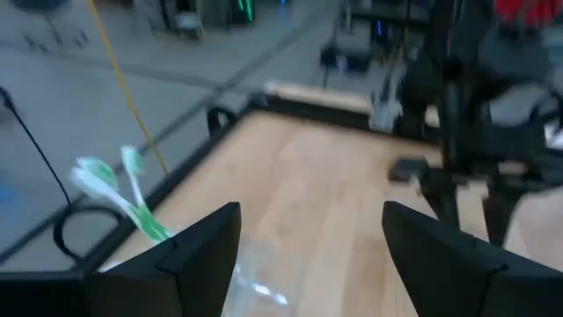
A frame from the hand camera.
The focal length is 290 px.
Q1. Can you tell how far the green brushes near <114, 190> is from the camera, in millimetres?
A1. 272 millimetres

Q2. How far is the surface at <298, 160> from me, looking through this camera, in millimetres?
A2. 548 millimetres

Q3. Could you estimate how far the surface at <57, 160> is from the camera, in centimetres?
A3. 184 centimetres

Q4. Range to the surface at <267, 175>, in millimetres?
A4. 513 millimetres

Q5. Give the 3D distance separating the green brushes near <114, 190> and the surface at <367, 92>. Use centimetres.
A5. 275 centimetres

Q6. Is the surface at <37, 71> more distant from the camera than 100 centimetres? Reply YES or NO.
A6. YES

